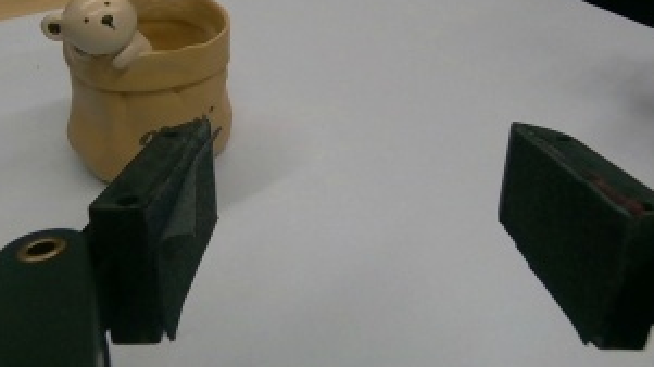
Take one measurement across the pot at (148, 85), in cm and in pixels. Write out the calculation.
Real size ≈ 7.3 cm
Edge pixels: (73, 84), (229, 47)
Size in pixels = √((229 - 73)² + (84 - 47)²) = 160 px
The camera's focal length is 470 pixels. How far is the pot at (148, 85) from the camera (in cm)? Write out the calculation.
Distance from the camera = focal length · real size / size in pixels = 470 · 7.3 / 160 = 21.4 cm
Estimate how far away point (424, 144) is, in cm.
30.7
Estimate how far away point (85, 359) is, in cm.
4.8
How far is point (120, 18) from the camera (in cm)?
18.7
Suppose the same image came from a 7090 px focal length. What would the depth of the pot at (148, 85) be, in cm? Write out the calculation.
Distance from the camera = focal length · real size / size in pixels = 7090 · 7.3 / 160 = 323.5 cm
